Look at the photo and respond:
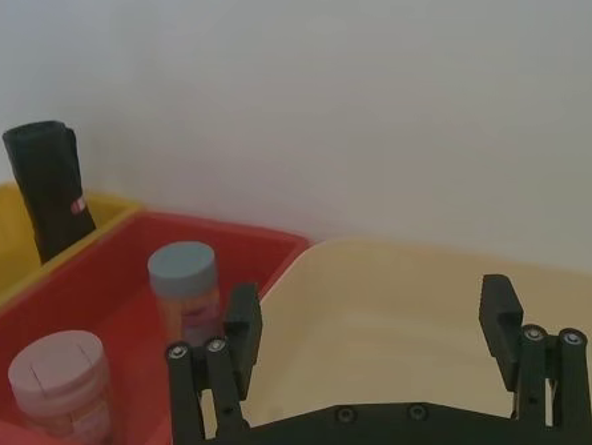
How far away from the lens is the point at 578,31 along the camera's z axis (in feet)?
1.004

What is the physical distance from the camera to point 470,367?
0.398m

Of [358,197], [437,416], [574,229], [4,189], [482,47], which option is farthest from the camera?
[4,189]

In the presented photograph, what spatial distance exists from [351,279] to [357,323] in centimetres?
3.9

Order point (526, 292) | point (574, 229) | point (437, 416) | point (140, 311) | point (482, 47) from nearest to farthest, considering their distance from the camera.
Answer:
point (437, 416) < point (482, 47) < point (574, 229) < point (526, 292) < point (140, 311)

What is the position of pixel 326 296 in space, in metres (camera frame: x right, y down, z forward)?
(0.027, 0.062, 0.444)

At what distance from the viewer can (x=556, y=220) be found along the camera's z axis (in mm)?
371

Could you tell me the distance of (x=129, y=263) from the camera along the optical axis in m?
0.499

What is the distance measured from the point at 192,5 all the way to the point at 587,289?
0.379 meters

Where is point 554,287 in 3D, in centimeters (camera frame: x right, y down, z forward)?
(19.8, 5.0, 38.6)

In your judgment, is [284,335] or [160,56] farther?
[160,56]

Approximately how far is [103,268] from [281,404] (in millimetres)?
199

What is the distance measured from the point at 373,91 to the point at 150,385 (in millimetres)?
278

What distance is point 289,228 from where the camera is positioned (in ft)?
1.576

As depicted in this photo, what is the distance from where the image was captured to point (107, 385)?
1.077ft

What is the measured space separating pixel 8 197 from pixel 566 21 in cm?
55.2

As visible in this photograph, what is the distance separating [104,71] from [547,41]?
37.7 cm

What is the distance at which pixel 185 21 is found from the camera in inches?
16.88

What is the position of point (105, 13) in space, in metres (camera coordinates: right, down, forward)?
(-0.163, -0.180, 0.457)

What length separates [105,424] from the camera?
0.333 metres

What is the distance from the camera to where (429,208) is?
41.3 centimetres

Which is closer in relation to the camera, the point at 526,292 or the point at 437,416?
the point at 437,416

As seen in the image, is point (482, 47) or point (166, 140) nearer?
point (482, 47)
